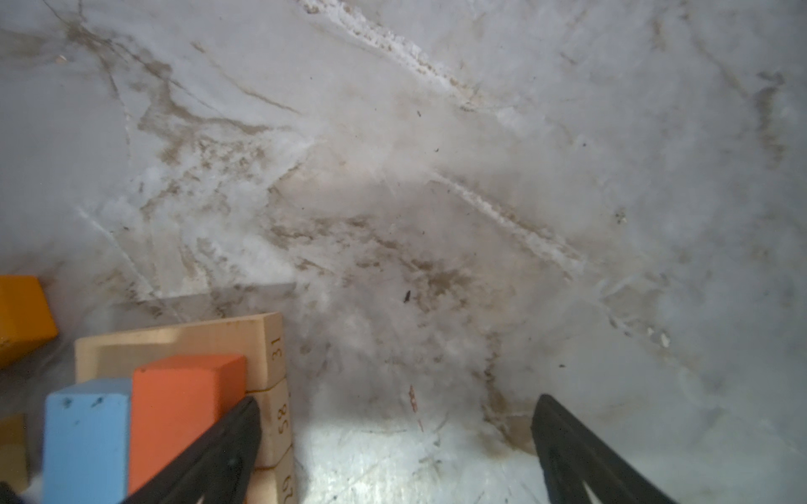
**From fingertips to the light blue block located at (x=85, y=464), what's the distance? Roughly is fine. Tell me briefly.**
About 10 centimetres straight-line.

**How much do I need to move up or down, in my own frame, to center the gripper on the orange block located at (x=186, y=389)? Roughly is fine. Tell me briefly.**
Just 1 centimetre up.

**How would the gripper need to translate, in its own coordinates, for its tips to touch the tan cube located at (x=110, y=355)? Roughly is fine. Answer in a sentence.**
You'd move 11 centimetres to the left, 1 centimetre up and 2 centimetres forward.

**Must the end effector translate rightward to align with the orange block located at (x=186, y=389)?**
No.

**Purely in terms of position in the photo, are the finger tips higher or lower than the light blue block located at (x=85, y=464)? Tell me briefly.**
In the photo, the finger tips appear higher than the light blue block located at (x=85, y=464).

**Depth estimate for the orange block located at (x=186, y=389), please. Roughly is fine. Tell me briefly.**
Around 9 centimetres.

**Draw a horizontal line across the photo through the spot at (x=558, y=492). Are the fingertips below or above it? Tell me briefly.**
The fingertips appear above the spot at (x=558, y=492) in the photo.

